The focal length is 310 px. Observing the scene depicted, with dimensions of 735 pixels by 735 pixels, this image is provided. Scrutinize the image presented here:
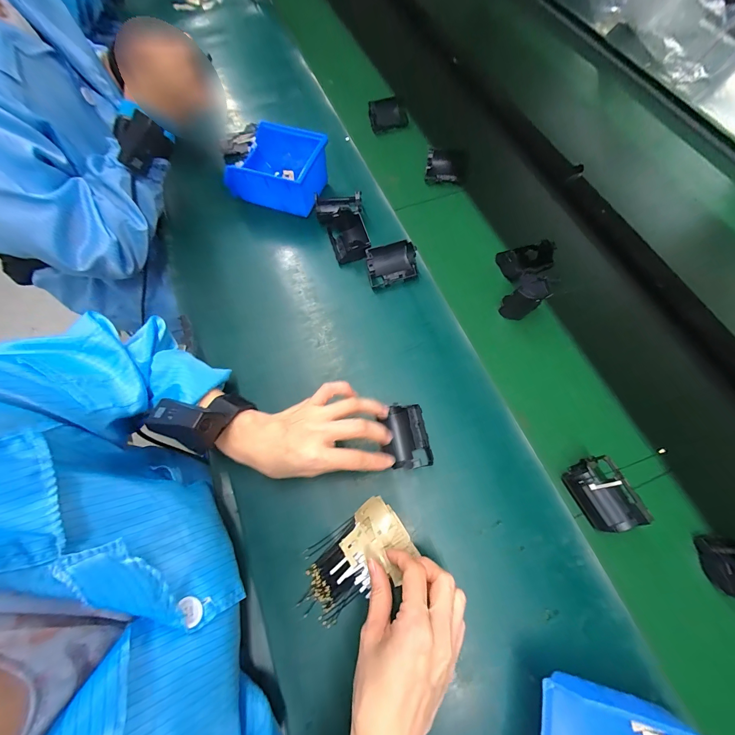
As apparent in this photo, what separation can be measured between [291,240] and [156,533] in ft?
1.389

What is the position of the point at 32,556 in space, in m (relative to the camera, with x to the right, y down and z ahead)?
(-0.176, 0.099, 0.163)

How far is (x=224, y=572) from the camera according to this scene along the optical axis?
0.262m

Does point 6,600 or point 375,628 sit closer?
point 6,600

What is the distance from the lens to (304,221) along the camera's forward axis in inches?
19.93

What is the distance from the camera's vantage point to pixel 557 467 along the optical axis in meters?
0.369

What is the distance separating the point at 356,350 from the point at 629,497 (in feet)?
1.106

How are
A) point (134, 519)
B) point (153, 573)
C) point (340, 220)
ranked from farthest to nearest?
point (340, 220), point (134, 519), point (153, 573)

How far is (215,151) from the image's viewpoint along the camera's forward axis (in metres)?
0.568

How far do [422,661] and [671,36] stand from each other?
125.3 centimetres

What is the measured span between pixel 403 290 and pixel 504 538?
32.9 cm

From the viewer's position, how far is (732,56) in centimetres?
63.1

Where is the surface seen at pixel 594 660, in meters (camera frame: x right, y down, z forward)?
(0.217, 0.279, 0.296)

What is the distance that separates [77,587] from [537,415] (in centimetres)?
43.6

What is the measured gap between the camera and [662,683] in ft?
0.942

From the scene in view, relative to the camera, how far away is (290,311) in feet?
1.452

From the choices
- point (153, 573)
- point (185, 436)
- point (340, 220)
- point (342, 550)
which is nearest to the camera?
point (153, 573)

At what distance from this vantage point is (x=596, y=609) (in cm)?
31.3

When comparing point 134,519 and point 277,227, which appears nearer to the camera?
point 134,519

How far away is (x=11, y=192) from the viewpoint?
0.349 metres

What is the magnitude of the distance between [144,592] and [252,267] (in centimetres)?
41.6

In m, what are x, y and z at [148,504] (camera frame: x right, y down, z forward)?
(-0.170, 0.107, 0.242)
